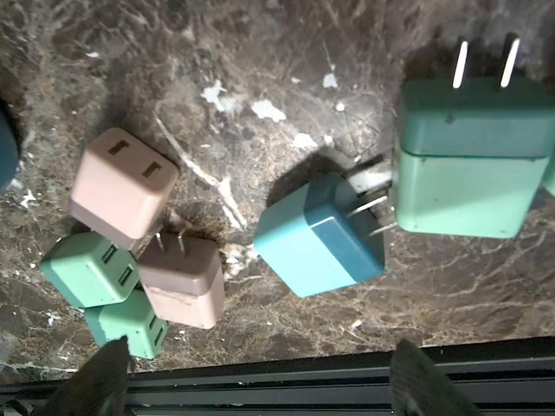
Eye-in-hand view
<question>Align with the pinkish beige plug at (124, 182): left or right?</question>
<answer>Left!</answer>
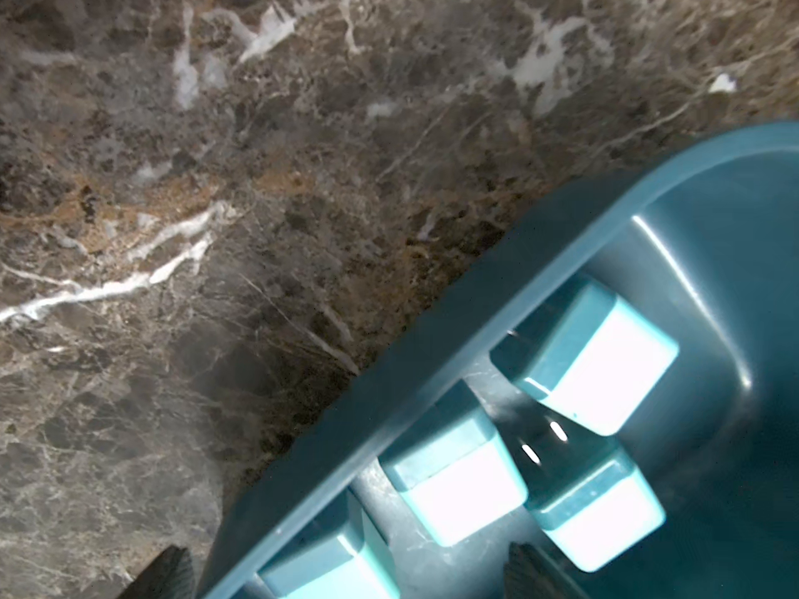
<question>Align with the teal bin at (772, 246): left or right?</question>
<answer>Right!</answer>
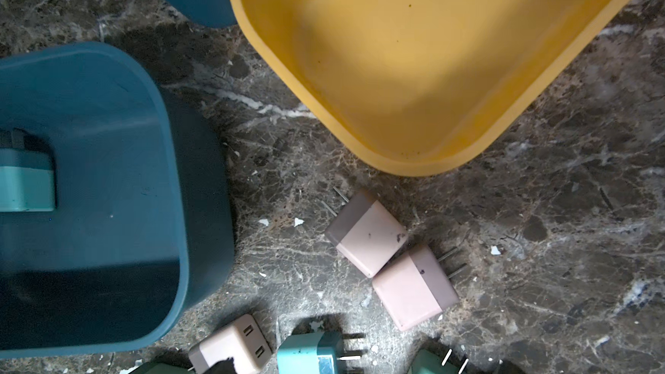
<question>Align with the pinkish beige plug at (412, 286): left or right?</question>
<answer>Right!</answer>
